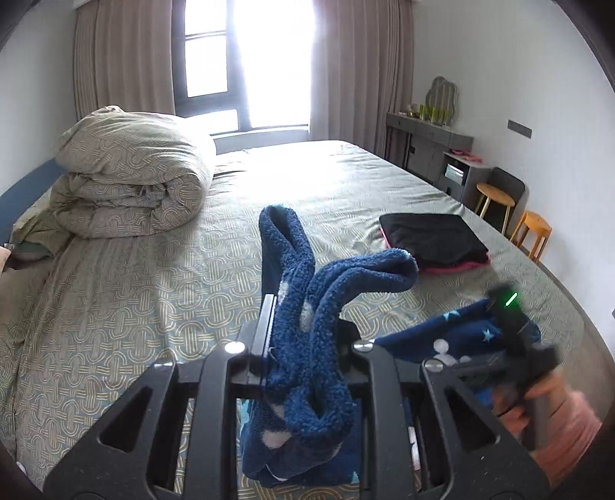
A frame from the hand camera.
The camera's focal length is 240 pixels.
Which is closer to where the photo was taken from, the rolled patterned duvet at x=131, y=181 or the bed at x=115, y=308?
=> the bed
distance from camera to the surface at x=307, y=72?
=> 70.8 in
Which lies at the greater depth: the pants at x=292, y=269 or the folded black garment at x=431, y=235?
=> the folded black garment
I need the actual distance from the rolled patterned duvet at x=131, y=181 to the grey dresser at x=427, y=135, not the on-screen one.
=> 91.1 in
